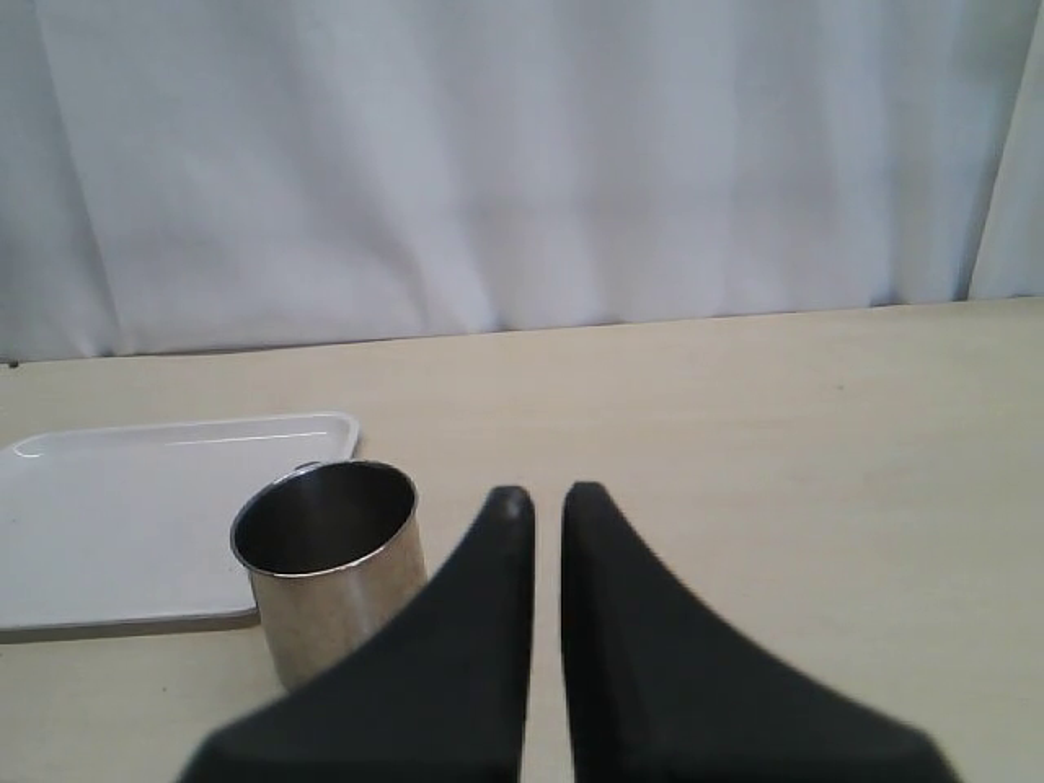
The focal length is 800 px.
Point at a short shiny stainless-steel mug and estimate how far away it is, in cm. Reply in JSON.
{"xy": [328, 539], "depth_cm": 40.9}
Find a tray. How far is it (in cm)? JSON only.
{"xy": [118, 514], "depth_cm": 51.6}
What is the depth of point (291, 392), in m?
0.652
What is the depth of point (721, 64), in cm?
61.3
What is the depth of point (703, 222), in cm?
67.2
